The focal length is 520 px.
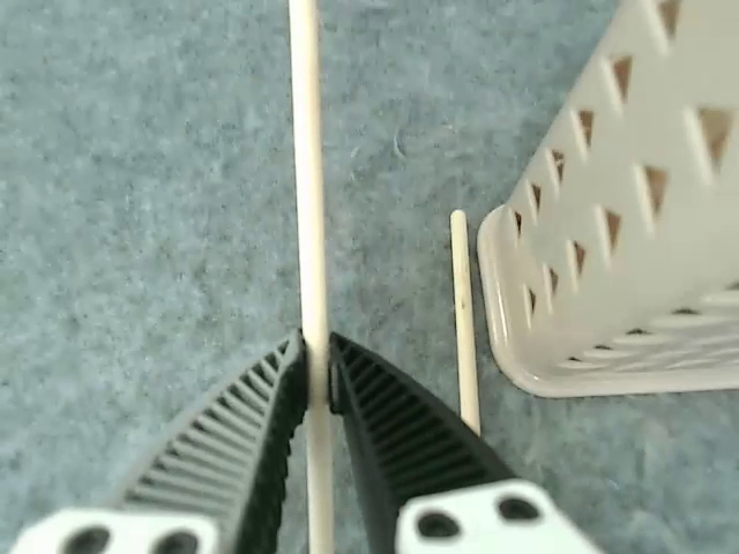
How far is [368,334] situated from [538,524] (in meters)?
0.135

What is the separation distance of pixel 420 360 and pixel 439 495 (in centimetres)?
12.1

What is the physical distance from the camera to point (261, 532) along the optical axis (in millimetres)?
87

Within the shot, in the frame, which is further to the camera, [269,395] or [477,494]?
[269,395]

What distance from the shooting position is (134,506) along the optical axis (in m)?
0.078

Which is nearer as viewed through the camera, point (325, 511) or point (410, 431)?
point (410, 431)

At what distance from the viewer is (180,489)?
0.267 ft

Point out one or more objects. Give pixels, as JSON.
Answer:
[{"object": "long wooden chopstick", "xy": [306, 173]}]

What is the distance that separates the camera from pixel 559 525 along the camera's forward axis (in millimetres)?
70

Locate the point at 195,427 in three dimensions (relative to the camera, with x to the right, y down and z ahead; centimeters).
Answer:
(-3.0, 2.7, 9.5)

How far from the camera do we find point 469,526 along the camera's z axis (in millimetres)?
70

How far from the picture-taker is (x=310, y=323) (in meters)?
0.129

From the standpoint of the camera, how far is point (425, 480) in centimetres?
8.4

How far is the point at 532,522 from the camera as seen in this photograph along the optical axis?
0.072 meters

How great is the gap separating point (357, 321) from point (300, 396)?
0.275ft

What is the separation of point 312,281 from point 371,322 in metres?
0.079

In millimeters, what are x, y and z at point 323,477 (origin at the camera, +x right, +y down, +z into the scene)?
(-9, 52, 135)
